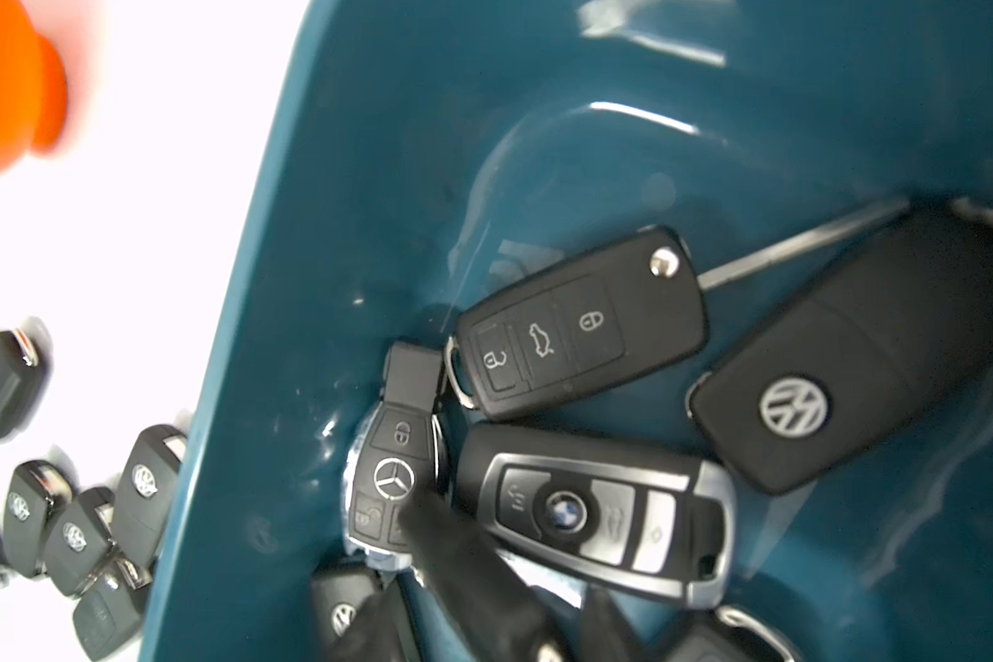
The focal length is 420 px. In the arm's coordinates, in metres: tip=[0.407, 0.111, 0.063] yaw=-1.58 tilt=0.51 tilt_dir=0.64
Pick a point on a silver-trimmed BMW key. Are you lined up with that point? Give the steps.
Silver-trimmed BMW key: at (595, 516)
Spot straight below the gripper: (484, 617)
Offset right in the picture ≈ 0.022 m
Offset up in the picture ≈ 0.015 m
Picture right, in the arm's axes = (cos(yaw), sin(yaw)) = (cos(-1.58), sin(-1.58)) = (-0.009, -1.000)
Picture up, in the arm's axes = (-sin(yaw), cos(yaw)) = (1.000, -0.009)
Move = offset right × picture right + offset up × picture up = 0.022 × (-0.009, -1.000) + 0.015 × (1.000, -0.009) = (0.015, -0.022) m
Target = tip + move = (0.407, 0.111) + (0.015, -0.022) = (0.422, 0.089) m
Length of the move = √(0.015² + (-0.022)²) = 0.027 m
Lined up (within 0.02 m)? 0.027 ≥ 0.02, so no
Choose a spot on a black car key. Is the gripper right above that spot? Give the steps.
Black car key: at (497, 607)
Spot straight below the gripper: (484, 617)
Offset right in the picture ≈ 0.006 m
Offset up in the picture ≈ 0.009 m
Picture right, in the arm's axes = (cos(yaw), sin(yaw)) = (cos(-1.58), sin(-1.58)) = (-0.009, -1.000)
Picture up, in the arm's axes = (-sin(yaw), cos(yaw)) = (1.000, -0.009)
Move = offset right × picture right + offset up × picture up = 0.006 × (-0.009, -1.000) + 0.009 × (1.000, -0.009) = (0.009, -0.006) m
Target = tip + move = (0.407, 0.111) + (0.009, -0.006) = (0.416, 0.105) m
Length of the move = √(0.009² + (-0.006)²) = 0.011 m
Lined up (within 0.02 m)? 0.011 < 0.02, so yes
